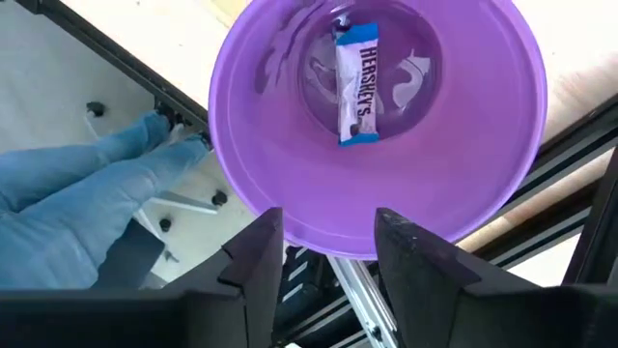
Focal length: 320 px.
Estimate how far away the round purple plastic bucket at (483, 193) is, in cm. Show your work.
True size ≈ 14.4 cm
Opposite edges: (210, 130), (542, 130)
Size in pixels = 542 - 210 = 332 px
Depth = focal length * true size / size in pixels = 320 * 14.4 / 332 = 13.9 cm
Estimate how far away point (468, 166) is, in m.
0.168
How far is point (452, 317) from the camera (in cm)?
6.0
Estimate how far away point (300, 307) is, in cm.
39.5
